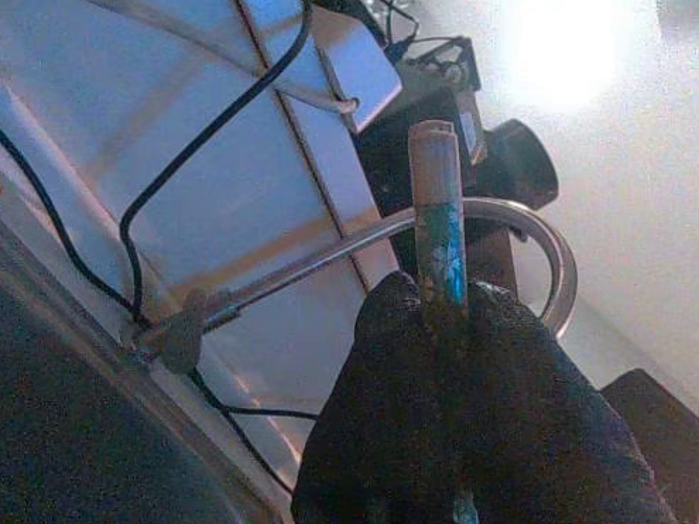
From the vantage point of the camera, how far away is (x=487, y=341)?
0.08 metres

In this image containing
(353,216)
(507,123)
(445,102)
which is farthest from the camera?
(507,123)

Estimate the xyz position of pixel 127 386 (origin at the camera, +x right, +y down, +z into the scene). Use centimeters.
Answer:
(-16.7, 9.4, 44.2)

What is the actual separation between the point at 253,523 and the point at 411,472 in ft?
1.79

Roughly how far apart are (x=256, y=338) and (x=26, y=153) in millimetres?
261

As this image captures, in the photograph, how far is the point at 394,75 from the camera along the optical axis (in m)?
0.43

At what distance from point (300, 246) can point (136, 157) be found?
157 mm

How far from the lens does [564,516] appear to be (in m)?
0.06

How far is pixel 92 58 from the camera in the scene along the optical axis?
1.281 feet

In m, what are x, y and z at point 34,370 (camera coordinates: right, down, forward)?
(-0.209, 0.072, 0.393)

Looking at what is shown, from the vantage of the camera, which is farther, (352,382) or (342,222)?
(342,222)

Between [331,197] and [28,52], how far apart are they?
23.0 centimetres

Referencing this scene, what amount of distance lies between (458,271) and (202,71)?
1.249ft

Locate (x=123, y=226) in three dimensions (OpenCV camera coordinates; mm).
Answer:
(-148, -23, 386)

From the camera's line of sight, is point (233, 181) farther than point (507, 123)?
No

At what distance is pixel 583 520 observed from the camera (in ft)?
0.18

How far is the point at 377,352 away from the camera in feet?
0.25

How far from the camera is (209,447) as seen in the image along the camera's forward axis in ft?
1.76

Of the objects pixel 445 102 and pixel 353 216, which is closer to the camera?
pixel 353 216

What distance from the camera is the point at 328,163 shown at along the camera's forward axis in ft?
1.52

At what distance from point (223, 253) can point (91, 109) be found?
0.16m

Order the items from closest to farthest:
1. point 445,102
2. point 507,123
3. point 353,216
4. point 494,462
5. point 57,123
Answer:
point 494,462 < point 57,123 < point 353,216 < point 445,102 < point 507,123

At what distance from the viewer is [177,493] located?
0.50 meters
